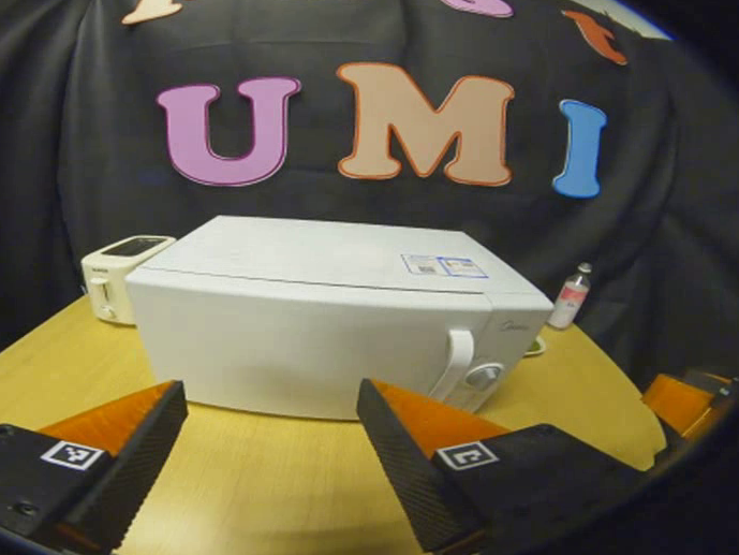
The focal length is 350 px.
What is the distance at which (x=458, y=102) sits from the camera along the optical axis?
0.59 meters

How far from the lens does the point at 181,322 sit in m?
0.28

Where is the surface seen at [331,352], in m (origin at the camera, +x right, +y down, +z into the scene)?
(-0.032, 0.078, 0.305)

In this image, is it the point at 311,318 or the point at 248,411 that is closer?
the point at 311,318

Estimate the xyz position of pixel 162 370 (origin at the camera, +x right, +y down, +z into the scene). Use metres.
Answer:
(-0.216, 0.121, 0.309)

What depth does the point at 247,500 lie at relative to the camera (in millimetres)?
261

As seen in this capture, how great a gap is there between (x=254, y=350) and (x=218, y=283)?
3.23 inches

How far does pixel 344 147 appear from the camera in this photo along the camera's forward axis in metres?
0.62

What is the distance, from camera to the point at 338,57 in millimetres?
543

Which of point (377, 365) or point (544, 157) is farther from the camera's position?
point (544, 157)

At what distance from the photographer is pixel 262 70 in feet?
1.76

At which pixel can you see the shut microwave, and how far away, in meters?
(327,319), 0.285 meters

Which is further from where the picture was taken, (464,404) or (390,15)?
(390,15)

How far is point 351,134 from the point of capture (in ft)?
2.00

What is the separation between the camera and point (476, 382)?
34.0 centimetres

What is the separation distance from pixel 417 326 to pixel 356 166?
1.474 feet

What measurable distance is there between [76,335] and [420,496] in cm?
63.7
